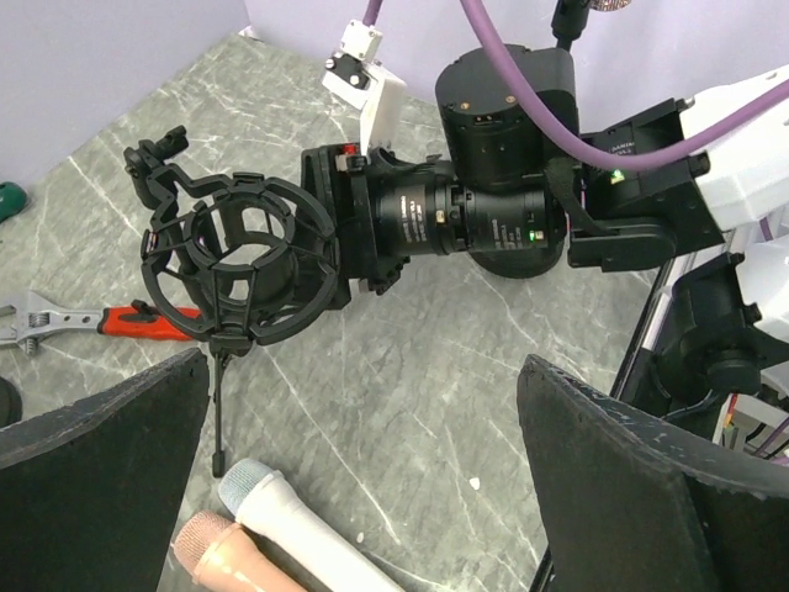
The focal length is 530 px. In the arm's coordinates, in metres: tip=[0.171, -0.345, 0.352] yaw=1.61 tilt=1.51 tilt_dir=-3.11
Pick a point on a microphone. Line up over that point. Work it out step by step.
Microphone: pixel (257, 493)
Going straight down, the gripper lands at: (378, 567)
Error right in the picture ≈ -0.092 m
Error up in the picture ≈ 0.044 m
Picture right, in the arm's axes = (cos(yaw), sin(yaw)) = (cos(1.61), sin(1.61)) = (-0.039, 0.999)
Picture up, in the arm's axes = (-sin(yaw), cos(yaw)) = (-0.999, -0.039)
Move = error right × picture right + error up × picture up = -0.092 × (-0.039, 0.999) + 0.044 × (-0.999, -0.039) = (-0.040, -0.094) m
New position = tip + move = (0.171, -0.345) + (-0.040, -0.094) = (0.131, -0.439) m
Distance to move = √((-0.040)² + (-0.094)²) = 0.102 m
Lined up before moving (within 0.02 m)? 0.102 ≥ 0.02, so no
